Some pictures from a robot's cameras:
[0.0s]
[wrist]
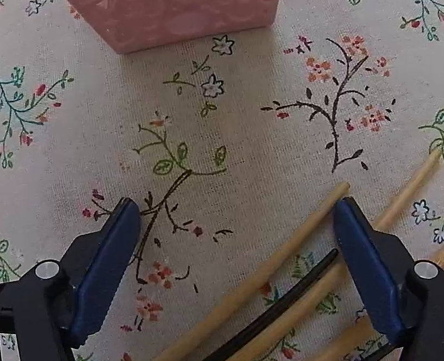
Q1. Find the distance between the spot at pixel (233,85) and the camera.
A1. 12.5 cm

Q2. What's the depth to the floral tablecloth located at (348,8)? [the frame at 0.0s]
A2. 12.2 cm

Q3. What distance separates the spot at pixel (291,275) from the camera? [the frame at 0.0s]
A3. 12.0 cm

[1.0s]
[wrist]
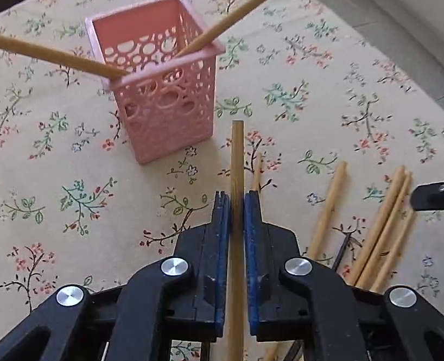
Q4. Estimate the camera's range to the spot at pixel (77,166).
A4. 26.2 cm

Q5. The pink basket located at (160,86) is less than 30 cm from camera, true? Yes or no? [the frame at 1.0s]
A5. yes

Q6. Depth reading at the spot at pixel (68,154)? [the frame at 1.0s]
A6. 26.7 cm

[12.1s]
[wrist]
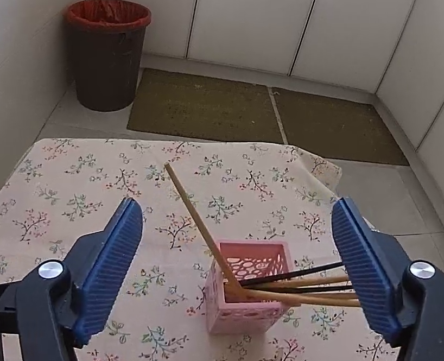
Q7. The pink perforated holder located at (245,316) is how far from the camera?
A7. 31.6 cm

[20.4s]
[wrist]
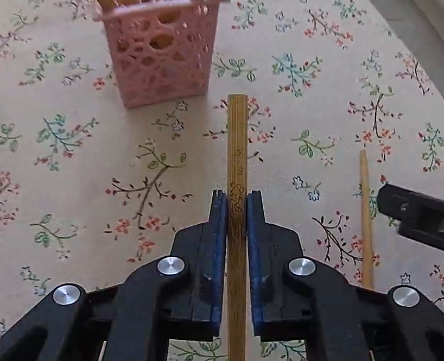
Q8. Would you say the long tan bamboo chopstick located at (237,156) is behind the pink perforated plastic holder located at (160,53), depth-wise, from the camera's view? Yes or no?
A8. no

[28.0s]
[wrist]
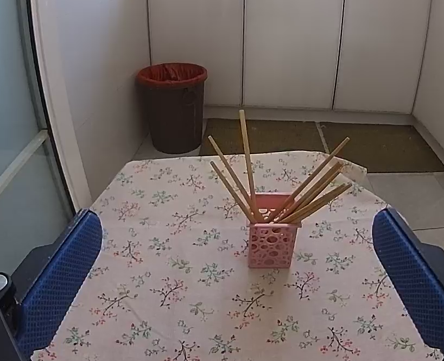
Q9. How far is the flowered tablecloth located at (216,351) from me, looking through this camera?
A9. 40.5 cm

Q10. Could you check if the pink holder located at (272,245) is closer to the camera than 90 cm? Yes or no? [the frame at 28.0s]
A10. yes

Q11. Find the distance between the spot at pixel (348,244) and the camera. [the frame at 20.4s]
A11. 22.4 cm

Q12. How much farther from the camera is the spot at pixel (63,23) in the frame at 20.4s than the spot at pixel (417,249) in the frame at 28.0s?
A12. 18.4 cm

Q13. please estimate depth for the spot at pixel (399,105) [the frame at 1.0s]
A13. 30.4 cm

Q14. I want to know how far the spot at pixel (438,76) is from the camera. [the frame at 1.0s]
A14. 69.9 cm

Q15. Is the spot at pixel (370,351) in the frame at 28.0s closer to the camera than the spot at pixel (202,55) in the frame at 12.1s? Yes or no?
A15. yes

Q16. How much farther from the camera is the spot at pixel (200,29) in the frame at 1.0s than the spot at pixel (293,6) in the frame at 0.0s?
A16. 8.0 cm

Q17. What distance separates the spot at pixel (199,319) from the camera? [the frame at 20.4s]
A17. 7.3 cm

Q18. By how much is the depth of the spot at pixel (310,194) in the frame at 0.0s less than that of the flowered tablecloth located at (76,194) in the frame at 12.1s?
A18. 32.6 cm

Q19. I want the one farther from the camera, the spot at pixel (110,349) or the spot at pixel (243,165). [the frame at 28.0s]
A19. the spot at pixel (243,165)

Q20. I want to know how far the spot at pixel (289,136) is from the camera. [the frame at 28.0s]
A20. 138.0 cm

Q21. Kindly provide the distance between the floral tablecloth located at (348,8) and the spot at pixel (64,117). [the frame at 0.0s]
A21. 13.0 cm

